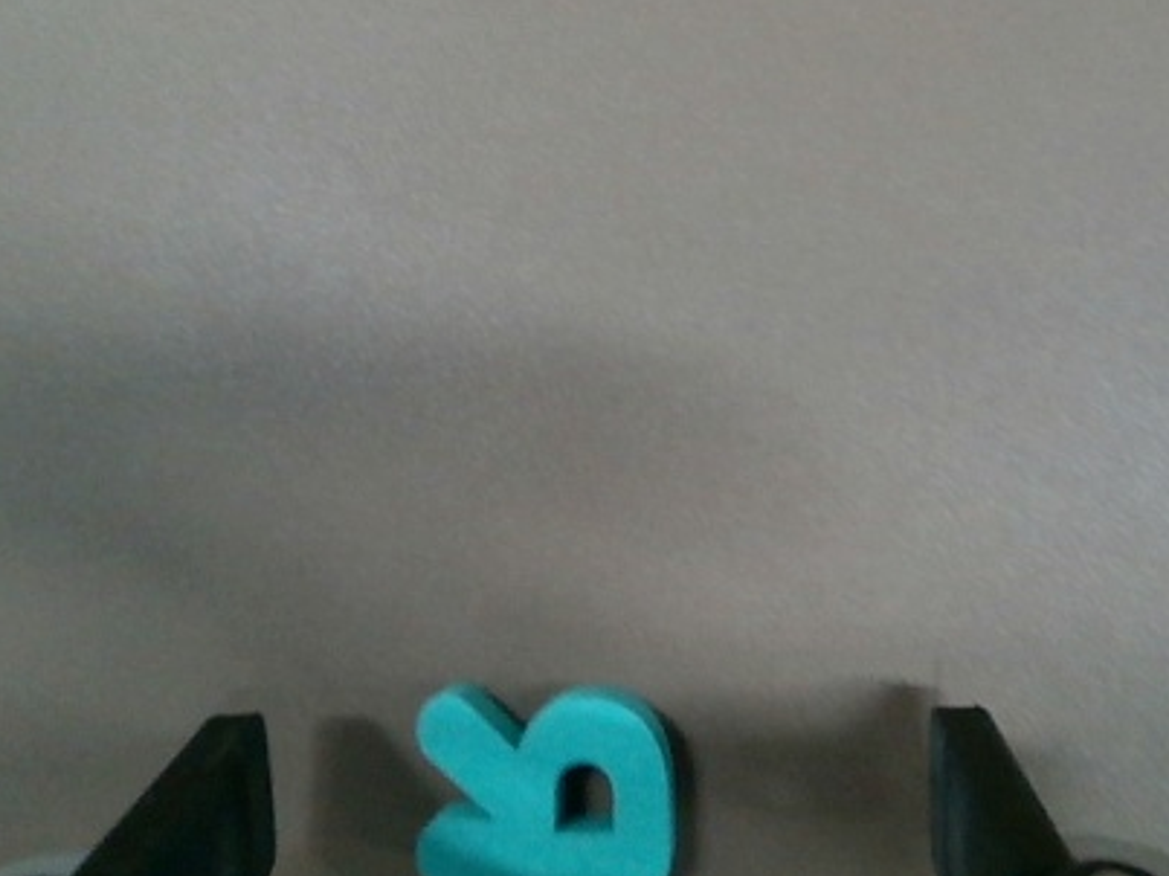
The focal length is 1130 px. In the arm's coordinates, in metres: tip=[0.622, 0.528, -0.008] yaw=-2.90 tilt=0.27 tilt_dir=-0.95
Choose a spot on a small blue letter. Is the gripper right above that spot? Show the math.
Small blue letter: at (517, 836)
Spot straight below the gripper: (602, 726)
Offset right in the image ≈ -0.009 m
Offset up in the image ≈ -0.012 m
Image right, in the arm's axes = (cos(yaw), sin(yaw)) = (cos(-2.90), sin(-2.90)) = (-0.971, -0.239)
Image up, in the arm's axes = (-sin(yaw), cos(yaw)) = (0.239, -0.971)
Move = offset right * image right + offset up * image up = -0.009 * (-0.971, -0.239) + (-0.012) * (0.239, -0.971) = (0.006, 0.014) m
Goal = tip + move = (0.622, 0.528) + (0.006, 0.014) = (0.628, 0.542) m
Distance to move = sqrt(0.006^2 + 0.014^2) = 0.015 m
Lined up (within 0.02 m)? 0.015 < 0.02, so yes
